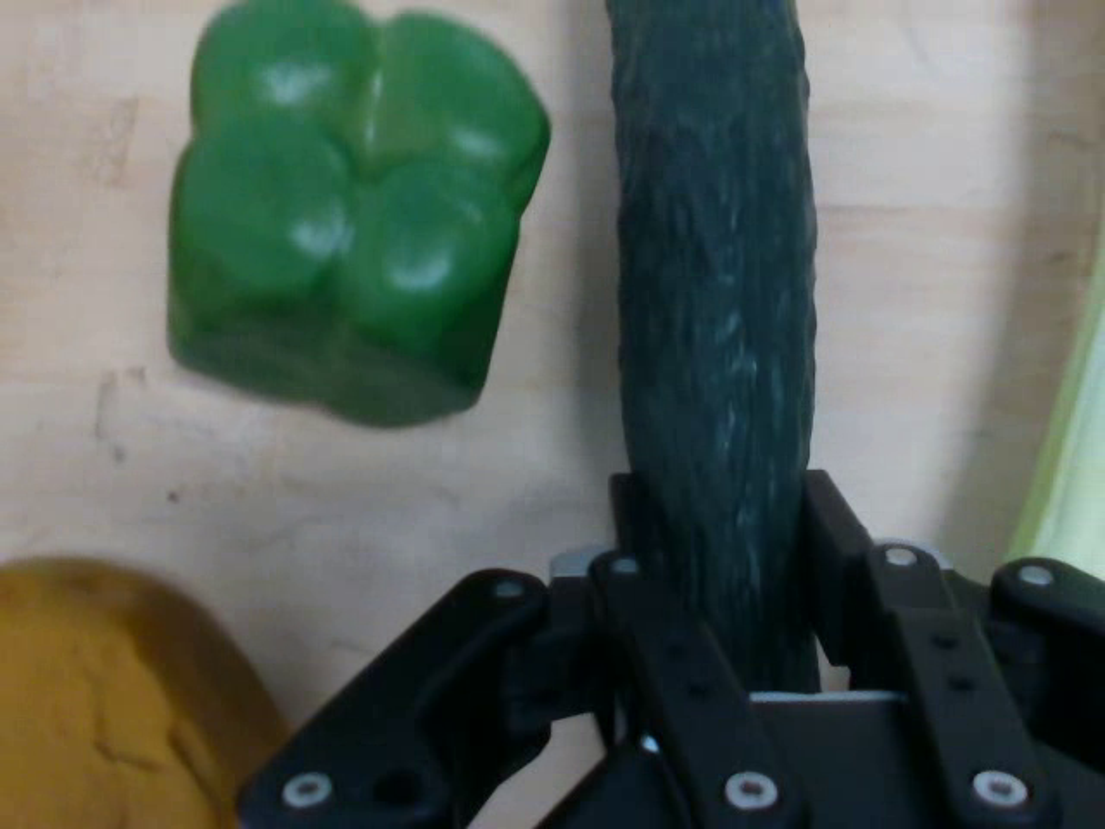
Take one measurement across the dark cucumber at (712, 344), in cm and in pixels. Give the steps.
True span ≈ 3.3 cm
Edges: (620, 348), (811, 341)
Apparent span = √((811 − 620)² + (348 − 341)²) = 191 px
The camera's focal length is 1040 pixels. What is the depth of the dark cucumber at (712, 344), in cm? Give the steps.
Depth = focal length × true span / apparent span = 1040 × 3.3 / 191 = 18.0 cm
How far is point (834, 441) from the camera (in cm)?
23.3
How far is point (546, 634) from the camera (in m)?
0.143
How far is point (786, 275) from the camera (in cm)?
17.3
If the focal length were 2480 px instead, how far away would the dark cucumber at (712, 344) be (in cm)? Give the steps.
Depth = focal length × true span / apparent span = 2480 × 3.3 / 191 = 42.8 cm
